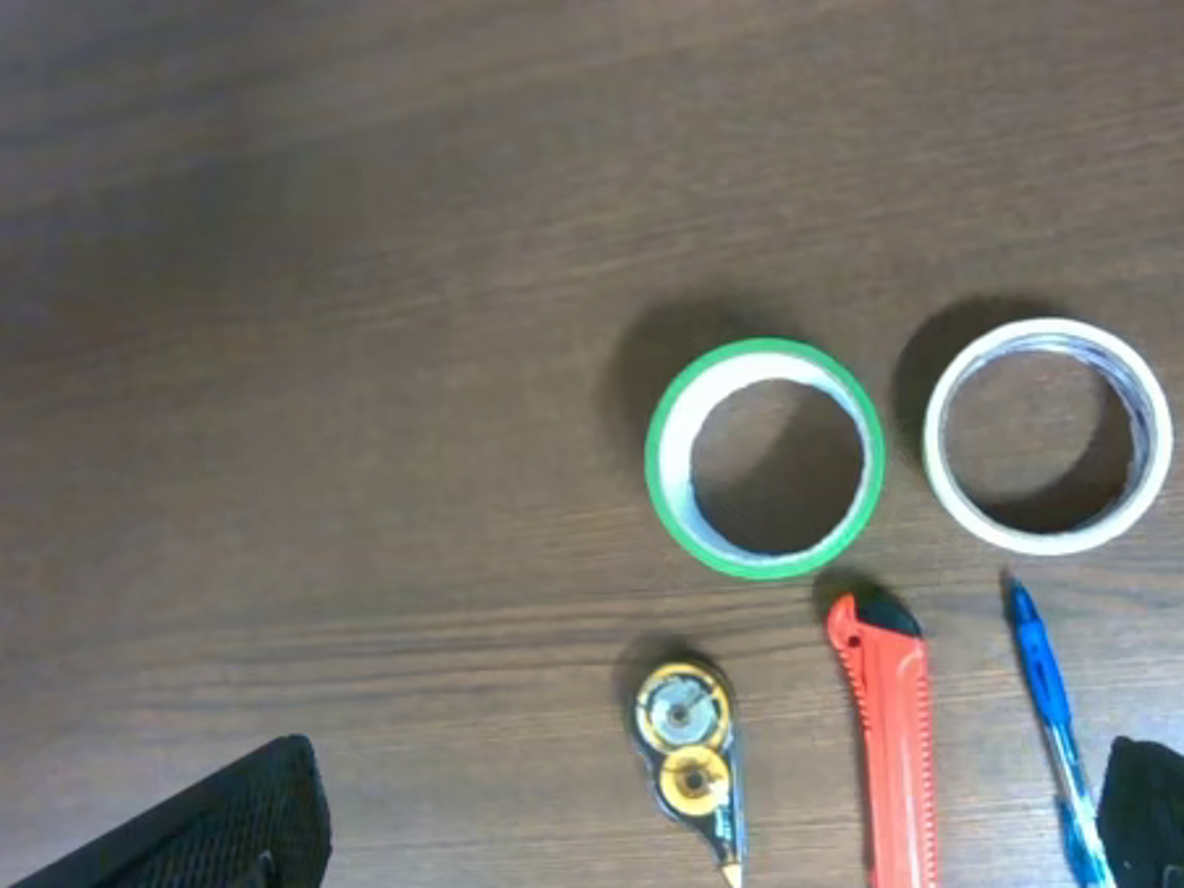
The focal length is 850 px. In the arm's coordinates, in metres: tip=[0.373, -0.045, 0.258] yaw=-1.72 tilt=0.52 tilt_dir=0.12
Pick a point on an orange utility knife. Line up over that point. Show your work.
Orange utility knife: at (876, 637)
Where the gripper would land: (819, 598)
Gap right in the picture ≈ 0.023 m
Gap up in the picture ≈ -0.014 m
Picture right, in the arm's axes = (cos(yaw), sin(yaw)) = (cos(-1.72), sin(-1.72)) = (-0.149, -0.989)
Picture up, in the arm's axes = (-sin(yaw), cos(yaw)) = (0.989, -0.149)
Move = gap right × picture right + gap up × picture up = 0.023 × (-0.149, -0.989) + (-0.014) × (0.989, -0.149) = (-0.017, -0.021) m
Goal = tip + move = (0.373, -0.045) + (-0.017, -0.021) = (0.356, -0.066) m
Length of the move = √((-0.017)² + (-0.021)²) = 0.027 m
Lined up to begin with (within 0.02 m)? 0.027 ≥ 0.02, so no
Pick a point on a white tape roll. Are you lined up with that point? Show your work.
White tape roll: at (1051, 336)
Where the gripper would land: (819, 598)
Gap right in the picture ≈ 0.092 m
Gap up in the picture ≈ 0.104 m
Picture right, in the arm's axes = (cos(yaw), sin(yaw)) = (cos(-1.72), sin(-1.72)) = (-0.149, -0.989)
Picture up, in the arm's axes = (-sin(yaw), cos(yaw)) = (0.989, -0.149)
Move = gap right × picture right + gap up × picture up = 0.092 × (-0.149, -0.989) + 0.104 × (0.989, -0.149) = (0.089, -0.106) m
Goal = tip + move = (0.373, -0.045) + (0.089, -0.106) = (0.462, -0.151) m
Length of the move = √(0.089² + (-0.106)²) = 0.138 m
Lined up (within 0.02 m)? 0.138 ≥ 0.02, so no
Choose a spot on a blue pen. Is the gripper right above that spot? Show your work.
Blue pen: at (1075, 823)
Where the gripper would land: (819, 598)
Gap right in the picture ≈ 0.101 m
Gap up in the picture ≈ -0.087 m
Picture right, in the arm's axes = (cos(yaw), sin(yaw)) = (cos(-1.72), sin(-1.72)) = (-0.149, -0.989)
Picture up, in the arm's axes = (-sin(yaw), cos(yaw)) = (0.989, -0.149)
Move = gap right × picture right + gap up × picture up = 0.101 × (-0.149, -0.989) + (-0.087) × (0.989, -0.149) = (-0.101, -0.087) m
Goal = tip + move = (0.373, -0.045) + (-0.101, -0.087) = (0.272, -0.132) m
Length of the move = √((-0.101)² + (-0.087)²) = 0.133 m
Lined up (within 0.02 m)? 0.133 ≥ 0.02, so no
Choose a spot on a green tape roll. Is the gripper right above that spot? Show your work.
Green tape roll: at (766, 357)
Where the gripper would land: (819, 598)
Gap right in the picture ≈ -0.017 m
Gap up in the picture ≈ 0.093 m
Picture right, in the arm's axes = (cos(yaw), sin(yaw)) = (cos(-1.72), sin(-1.72)) = (-0.149, -0.989)
Picture up, in the arm's axes = (-sin(yaw), cos(yaw)) = (0.989, -0.149)
Move = gap right × picture right + gap up × picture up = -0.017 × (-0.149, -0.989) + 0.093 × (0.989, -0.149) = (0.095, 0.003) m
Goal = tip + move = (0.373, -0.045) + (0.095, 0.003) = (0.468, -0.042) m
Length of the move = √(0.095² + 0.003²) = 0.095 m
Lined up (within 0.02 m)? 0.095 ≥ 0.02, so no
